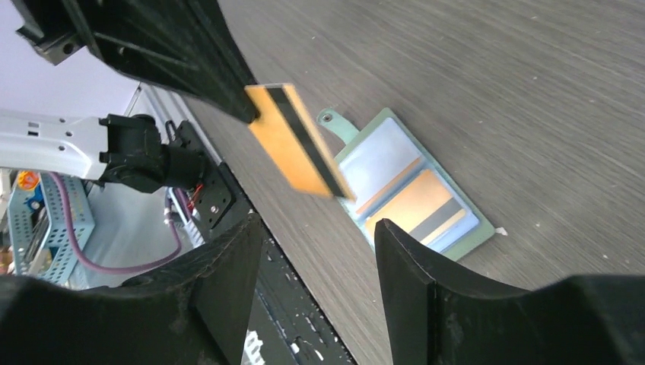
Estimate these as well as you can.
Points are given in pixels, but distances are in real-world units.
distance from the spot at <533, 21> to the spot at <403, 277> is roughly 292 millimetres
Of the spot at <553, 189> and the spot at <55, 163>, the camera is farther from the spot at <55, 163>.
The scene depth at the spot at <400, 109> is 339 millimetres.
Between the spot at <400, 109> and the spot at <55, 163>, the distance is 379 millimetres.
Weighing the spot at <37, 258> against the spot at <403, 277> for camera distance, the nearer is the spot at <403, 277>.
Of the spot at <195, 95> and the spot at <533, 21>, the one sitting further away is the spot at <533, 21>.
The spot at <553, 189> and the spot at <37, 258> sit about 899 millimetres from each other.
